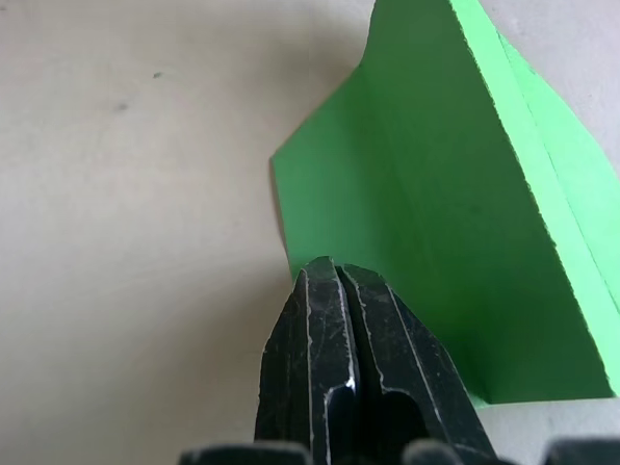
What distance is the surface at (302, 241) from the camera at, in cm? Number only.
10.9
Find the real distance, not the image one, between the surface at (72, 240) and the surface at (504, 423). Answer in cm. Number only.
11.2
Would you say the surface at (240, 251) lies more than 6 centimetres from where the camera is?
yes
